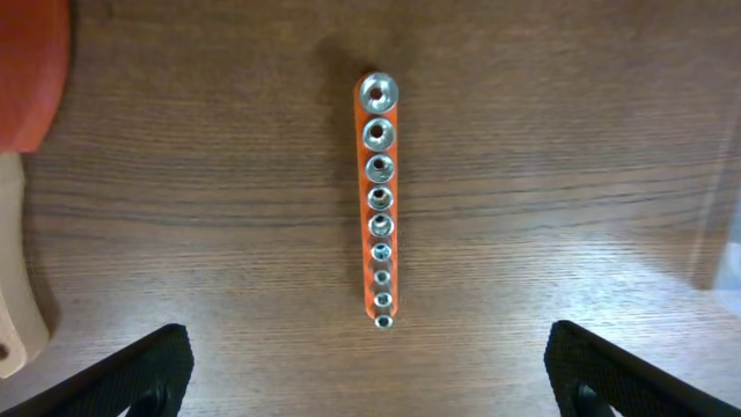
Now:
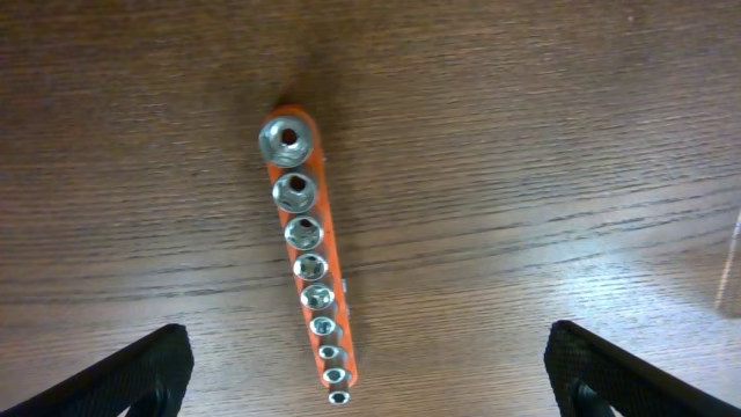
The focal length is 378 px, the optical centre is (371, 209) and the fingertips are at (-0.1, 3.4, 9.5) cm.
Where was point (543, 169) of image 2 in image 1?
[559, 145]
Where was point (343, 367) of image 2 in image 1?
[391, 294]
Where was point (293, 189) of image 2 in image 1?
[375, 133]
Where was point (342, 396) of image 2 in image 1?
[386, 321]
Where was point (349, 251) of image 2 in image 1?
[402, 199]
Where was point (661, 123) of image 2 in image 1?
[649, 117]
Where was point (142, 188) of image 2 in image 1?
[247, 129]
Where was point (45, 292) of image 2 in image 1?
[147, 212]
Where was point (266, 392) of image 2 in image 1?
[314, 324]
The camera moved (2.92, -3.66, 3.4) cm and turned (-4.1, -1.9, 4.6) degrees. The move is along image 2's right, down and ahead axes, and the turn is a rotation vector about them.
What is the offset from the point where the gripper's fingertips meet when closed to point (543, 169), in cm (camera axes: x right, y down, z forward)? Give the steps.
Match in image 1: (559, 145)
Lens distortion: small
Without the rotation = (559, 145) rotated by (4.1, 1.9, -4.6) degrees = (571, 99)
Parallax in y = 99 - 169 = -70 px
Pixels from centre = 99 - 209 = -110 px
Depth = (focal length × move down - pixels from centre × move ahead) / parallax = (378 × (-3.66) - (-110) × 3.4) / (-70) = (-1383.48 - (-374)) / (-70) = -1009.48 / (-70) = 14.4 cm
Right of the camera = (x - centre x) × depth / focal length = (543 - 371) × 14.4 / 378 = 6.6 cm
Down from the camera = (y - centre y) × depth / focal length = (169 - 209) × 14.4 / 378 = -1.5 cm
From the fingertips = (right, down, depth) - fingertips = (6.6, -1.5, 14.4) - (-0.1, 3.4, 9.5) = (6.7, -4.9, 4.9) cm
Between the fingers? no
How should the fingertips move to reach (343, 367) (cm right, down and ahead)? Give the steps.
Match in image 1: (391, 294)
Lens distortion: small
Without the rotation = (391, 294) rotated by (4.1, 1.9, -4.6) degrees = (409, 264)
Parallax in y = 264 - 367 = -103 px
Pixels from centre = 264 - 209 = 55 px
Depth = (focal length × move down - pixels from centre × move ahead) / parallax = (378 × (-3.66) - 55 × 3.4) / (-103) = (-1383.48 - 187) / (-103) = -1570.48 / (-103) = 15.2 cm
Right of the camera = (x - centre x) × depth / focal length = (343 - 371) × 15.2 / 378 = -1.1 cm
Down from the camera = (y - centre y) × depth / focal length = (367 - 209) × 15.2 / 378 = 6.4 cm
From the fingertips = (right, down, depth) - fingertips = (-1.1, 6.4, 15.2) - (-0.1, 3.4, 9.5) = (-1.0, 3.0, 5.7) cm
Between the fingers? no
